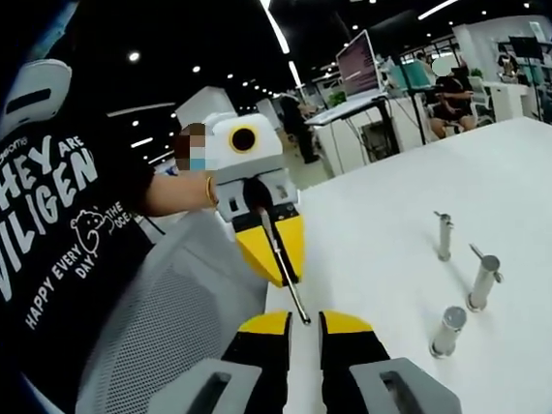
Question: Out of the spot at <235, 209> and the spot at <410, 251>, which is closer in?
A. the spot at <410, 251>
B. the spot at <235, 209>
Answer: B. the spot at <235, 209>

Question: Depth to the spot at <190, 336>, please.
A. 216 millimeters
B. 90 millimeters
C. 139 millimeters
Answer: A. 216 millimeters

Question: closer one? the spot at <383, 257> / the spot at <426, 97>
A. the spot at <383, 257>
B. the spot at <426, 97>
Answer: A. the spot at <383, 257>

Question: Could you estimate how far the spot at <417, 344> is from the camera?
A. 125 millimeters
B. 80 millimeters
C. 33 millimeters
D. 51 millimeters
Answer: A. 125 millimeters

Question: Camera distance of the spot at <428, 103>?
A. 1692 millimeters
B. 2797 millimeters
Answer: A. 1692 millimeters

